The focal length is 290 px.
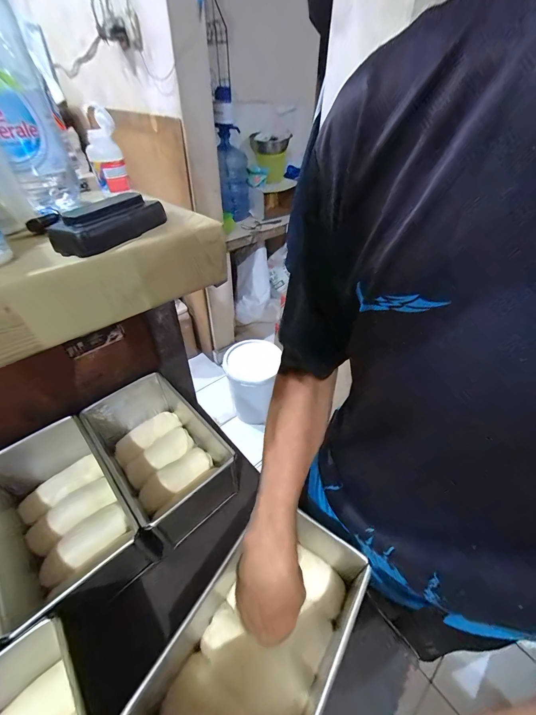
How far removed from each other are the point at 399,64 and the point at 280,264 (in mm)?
1945

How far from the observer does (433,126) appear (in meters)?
0.157

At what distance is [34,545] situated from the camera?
45.2cm

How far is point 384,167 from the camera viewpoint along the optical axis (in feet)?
0.580

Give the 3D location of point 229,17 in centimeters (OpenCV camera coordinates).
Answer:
(-14.8, -129.2, 109.4)

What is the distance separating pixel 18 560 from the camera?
430 mm

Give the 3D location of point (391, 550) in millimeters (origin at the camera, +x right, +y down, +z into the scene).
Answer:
(127, 197, 295)

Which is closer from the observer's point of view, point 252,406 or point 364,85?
point 364,85

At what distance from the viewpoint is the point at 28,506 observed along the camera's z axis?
47.6cm

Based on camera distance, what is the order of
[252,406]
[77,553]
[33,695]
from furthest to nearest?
[252,406] > [77,553] > [33,695]

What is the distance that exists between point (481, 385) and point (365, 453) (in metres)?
0.161

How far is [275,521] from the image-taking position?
0.302 m

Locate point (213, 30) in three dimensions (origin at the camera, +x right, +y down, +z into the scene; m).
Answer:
(-0.193, -1.166, 1.028)

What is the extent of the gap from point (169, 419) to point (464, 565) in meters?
0.540

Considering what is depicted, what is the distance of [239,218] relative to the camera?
5.466ft

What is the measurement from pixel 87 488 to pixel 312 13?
1.042 meters

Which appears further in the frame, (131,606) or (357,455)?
(131,606)

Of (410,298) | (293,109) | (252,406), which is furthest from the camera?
(293,109)

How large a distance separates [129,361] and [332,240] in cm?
42.6

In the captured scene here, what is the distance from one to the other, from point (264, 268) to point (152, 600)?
73.53 inches

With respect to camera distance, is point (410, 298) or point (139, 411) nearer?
point (410, 298)

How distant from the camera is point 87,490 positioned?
50.8 centimetres

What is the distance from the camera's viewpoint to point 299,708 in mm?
331
